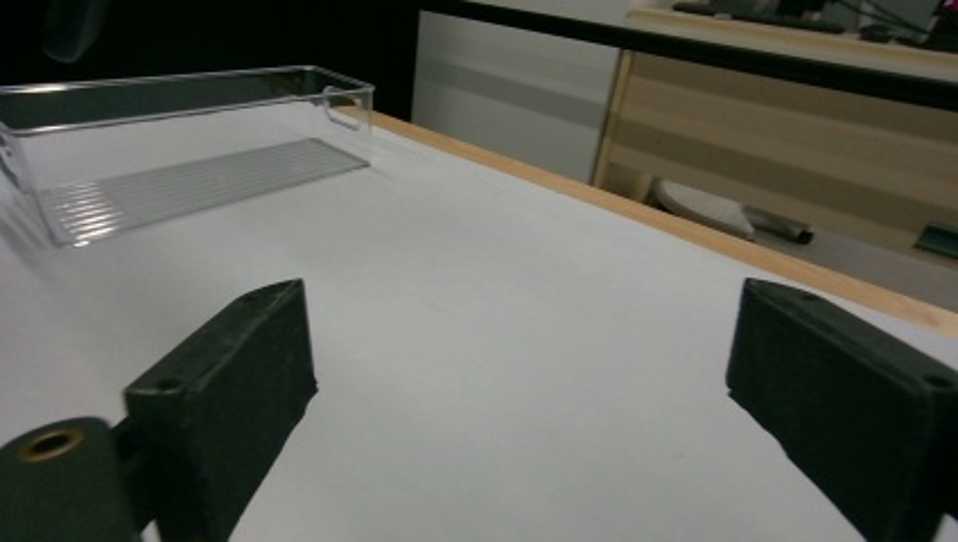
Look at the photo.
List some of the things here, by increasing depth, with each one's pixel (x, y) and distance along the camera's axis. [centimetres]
wooden desk: [504, 351], 26.5 cm
clear plastic bin: [96, 159], 37.3 cm
wooden desk: [877, 170], 114.1 cm

